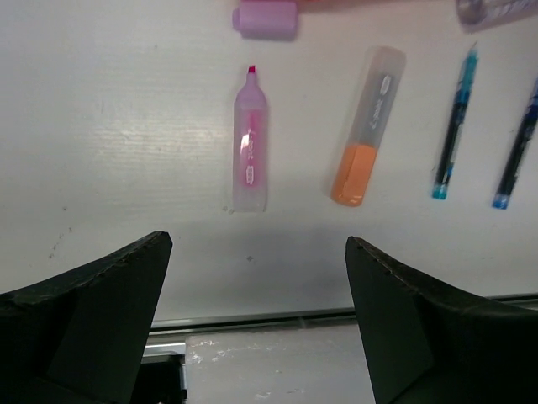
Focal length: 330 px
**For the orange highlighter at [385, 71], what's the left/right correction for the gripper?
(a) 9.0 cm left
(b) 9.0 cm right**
b

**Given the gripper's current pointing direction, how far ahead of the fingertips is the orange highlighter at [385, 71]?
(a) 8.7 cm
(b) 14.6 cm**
b

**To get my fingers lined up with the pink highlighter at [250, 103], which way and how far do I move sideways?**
0.8 cm left

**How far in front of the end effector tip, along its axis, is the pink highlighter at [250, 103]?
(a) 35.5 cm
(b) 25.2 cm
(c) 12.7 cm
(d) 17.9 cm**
c

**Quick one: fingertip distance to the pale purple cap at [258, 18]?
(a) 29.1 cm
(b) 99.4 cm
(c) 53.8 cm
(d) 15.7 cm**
d

